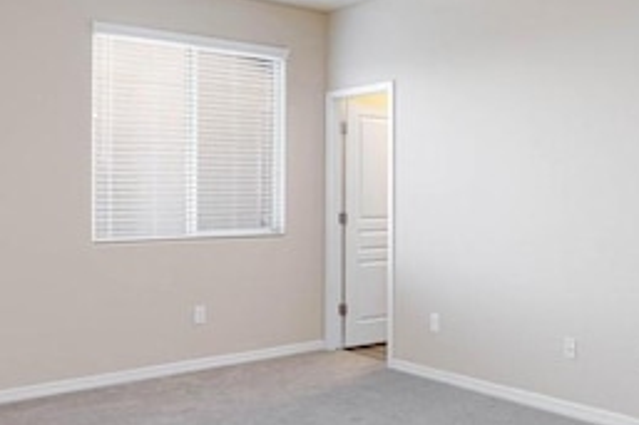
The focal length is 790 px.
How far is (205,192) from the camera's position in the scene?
19.1ft

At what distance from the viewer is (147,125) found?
18.3ft

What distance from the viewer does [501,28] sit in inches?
188

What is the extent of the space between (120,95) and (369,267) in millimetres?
2370

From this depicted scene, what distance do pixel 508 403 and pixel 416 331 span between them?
1014mm

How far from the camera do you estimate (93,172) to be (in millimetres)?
5318

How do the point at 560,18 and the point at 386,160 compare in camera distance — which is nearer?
the point at 560,18

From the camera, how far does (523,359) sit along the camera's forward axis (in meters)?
4.69

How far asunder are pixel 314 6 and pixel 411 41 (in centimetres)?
95

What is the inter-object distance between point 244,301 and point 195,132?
1.29 m

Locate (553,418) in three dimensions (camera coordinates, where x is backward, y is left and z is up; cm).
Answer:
(-433, -131, -115)

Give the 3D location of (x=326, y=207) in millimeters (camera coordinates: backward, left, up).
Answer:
(-6332, -80, 50)

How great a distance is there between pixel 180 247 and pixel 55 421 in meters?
1.48

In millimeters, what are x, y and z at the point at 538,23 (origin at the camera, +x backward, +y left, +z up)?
(-4543, -1317, 1137)

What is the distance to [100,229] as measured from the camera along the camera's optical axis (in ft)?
17.7

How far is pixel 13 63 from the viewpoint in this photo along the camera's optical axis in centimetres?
498

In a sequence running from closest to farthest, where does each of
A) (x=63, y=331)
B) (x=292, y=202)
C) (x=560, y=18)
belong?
(x=560, y=18) < (x=63, y=331) < (x=292, y=202)

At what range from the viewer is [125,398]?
16.4 ft

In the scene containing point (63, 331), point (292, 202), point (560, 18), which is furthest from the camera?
point (292, 202)

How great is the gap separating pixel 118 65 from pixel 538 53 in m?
2.78

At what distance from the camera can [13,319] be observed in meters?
5.04

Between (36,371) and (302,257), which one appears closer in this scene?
(36,371)

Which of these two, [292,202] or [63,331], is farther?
[292,202]
